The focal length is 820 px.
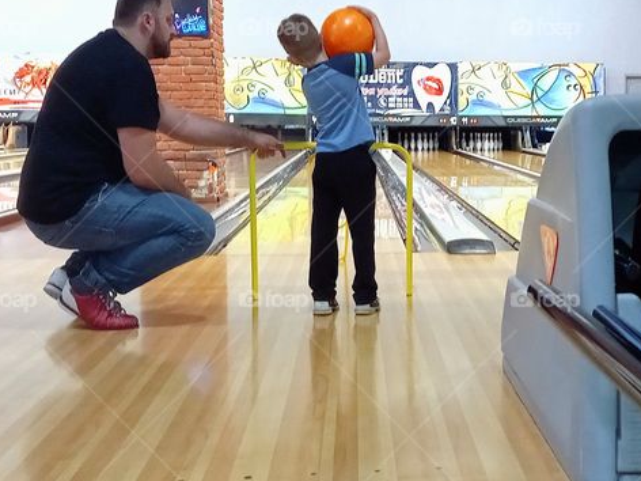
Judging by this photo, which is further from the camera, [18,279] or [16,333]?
[18,279]

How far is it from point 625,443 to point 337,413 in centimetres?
52

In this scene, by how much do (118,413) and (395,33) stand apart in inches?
370

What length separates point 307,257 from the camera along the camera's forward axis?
128 inches

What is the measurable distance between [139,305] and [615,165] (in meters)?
1.37

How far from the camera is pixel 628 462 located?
1.16m

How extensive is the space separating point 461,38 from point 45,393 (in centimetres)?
963

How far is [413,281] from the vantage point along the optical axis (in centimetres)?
273

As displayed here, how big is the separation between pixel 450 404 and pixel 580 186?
19.6 inches

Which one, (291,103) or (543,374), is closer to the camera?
(543,374)

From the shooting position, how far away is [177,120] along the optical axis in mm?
1950

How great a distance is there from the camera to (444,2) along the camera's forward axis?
410 inches

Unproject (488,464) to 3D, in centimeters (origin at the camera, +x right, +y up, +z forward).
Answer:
(25, -34, 129)

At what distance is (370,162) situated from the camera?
7.32ft

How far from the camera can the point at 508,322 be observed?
1755mm

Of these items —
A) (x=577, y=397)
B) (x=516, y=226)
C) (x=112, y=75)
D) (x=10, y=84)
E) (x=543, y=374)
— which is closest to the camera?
(x=577, y=397)

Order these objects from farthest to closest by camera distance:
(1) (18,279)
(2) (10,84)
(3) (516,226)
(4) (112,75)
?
(2) (10,84) > (3) (516,226) > (1) (18,279) > (4) (112,75)

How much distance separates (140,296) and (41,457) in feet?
4.09

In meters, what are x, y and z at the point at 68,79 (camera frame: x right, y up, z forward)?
(-0.57, 0.37, 1.81)

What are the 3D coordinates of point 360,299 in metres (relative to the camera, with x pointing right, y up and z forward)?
(0.11, -0.16, 2.28)

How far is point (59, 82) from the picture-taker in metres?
1.83

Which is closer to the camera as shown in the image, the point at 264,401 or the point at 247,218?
the point at 264,401

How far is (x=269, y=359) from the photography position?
1.84 meters
